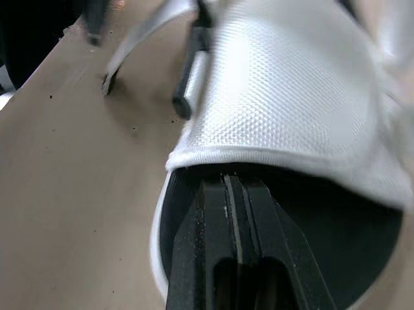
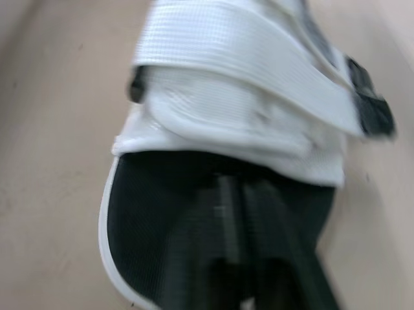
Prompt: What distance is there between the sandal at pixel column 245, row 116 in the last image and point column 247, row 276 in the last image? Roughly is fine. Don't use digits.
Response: five centimetres

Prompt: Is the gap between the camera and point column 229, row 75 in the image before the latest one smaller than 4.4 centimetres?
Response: no

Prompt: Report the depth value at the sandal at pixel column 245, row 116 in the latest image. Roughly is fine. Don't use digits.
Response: nine centimetres

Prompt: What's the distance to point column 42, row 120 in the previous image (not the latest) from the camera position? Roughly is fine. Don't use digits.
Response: fourteen centimetres

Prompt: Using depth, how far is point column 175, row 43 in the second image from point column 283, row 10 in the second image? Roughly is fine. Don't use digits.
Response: five centimetres

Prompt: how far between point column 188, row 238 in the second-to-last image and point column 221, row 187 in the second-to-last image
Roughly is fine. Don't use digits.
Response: two centimetres

